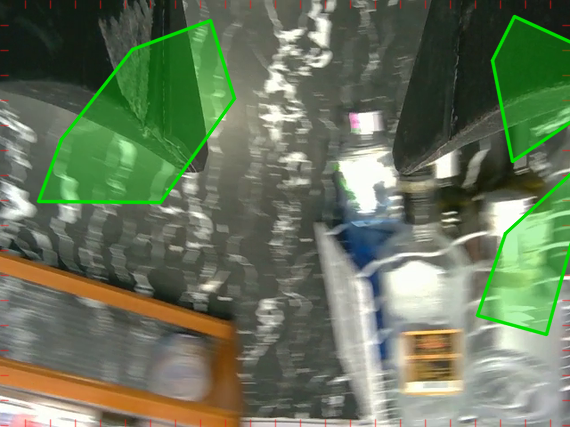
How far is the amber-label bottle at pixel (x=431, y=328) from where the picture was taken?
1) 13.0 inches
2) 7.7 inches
1)
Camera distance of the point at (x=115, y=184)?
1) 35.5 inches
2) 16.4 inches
2)
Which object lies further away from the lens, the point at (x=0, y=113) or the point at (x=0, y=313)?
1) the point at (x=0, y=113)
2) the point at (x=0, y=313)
2)
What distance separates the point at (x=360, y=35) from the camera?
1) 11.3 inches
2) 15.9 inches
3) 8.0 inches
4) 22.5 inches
2)
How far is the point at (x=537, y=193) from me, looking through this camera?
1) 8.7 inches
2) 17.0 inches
2)
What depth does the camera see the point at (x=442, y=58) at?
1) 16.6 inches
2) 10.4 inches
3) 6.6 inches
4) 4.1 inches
4)
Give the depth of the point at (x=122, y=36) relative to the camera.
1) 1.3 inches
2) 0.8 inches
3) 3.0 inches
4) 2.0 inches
3)
